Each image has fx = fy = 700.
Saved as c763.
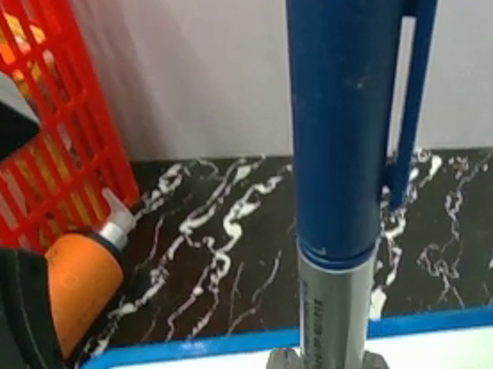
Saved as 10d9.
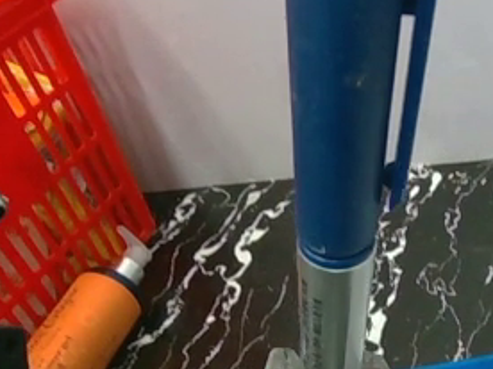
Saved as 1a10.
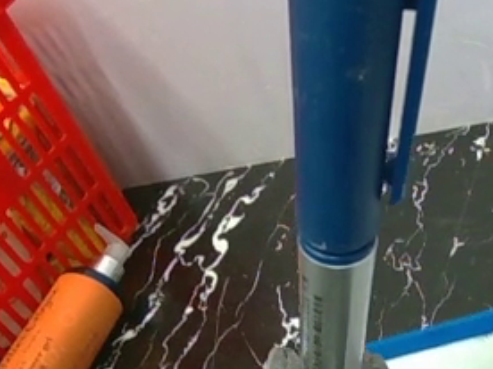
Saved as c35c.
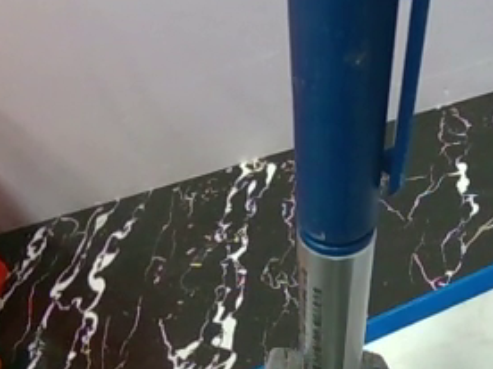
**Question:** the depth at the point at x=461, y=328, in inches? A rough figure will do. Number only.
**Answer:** 7

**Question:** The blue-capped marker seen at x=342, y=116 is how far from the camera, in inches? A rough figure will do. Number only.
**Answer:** 3

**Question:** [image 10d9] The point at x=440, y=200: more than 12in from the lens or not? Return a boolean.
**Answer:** True

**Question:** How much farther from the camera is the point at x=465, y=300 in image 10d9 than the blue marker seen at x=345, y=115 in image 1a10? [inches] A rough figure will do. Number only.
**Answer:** 14

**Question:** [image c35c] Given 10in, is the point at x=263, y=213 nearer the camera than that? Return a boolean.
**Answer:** False

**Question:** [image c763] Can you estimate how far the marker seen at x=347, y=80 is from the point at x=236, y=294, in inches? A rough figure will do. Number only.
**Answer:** 17

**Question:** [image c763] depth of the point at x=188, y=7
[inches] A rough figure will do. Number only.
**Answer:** 23

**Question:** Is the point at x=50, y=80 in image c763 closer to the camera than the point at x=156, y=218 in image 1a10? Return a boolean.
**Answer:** True

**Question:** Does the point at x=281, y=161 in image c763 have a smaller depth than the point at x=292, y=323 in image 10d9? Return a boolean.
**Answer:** False

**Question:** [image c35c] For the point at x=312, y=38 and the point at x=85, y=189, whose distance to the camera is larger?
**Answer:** point at x=85, y=189

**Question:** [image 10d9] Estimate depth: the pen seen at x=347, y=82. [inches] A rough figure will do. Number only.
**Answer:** 3

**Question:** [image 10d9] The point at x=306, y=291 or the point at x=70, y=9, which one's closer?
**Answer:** point at x=306, y=291

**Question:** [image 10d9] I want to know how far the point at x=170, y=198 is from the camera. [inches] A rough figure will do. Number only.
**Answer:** 29

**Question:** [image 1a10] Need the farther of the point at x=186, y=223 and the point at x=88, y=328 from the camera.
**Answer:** point at x=186, y=223

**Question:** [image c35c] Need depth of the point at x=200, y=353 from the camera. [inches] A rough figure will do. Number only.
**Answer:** 18

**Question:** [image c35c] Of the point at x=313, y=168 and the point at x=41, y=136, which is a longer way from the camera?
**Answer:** point at x=41, y=136

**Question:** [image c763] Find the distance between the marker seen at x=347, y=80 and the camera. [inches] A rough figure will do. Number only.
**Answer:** 3

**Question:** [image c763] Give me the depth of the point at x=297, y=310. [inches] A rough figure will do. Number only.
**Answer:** 18

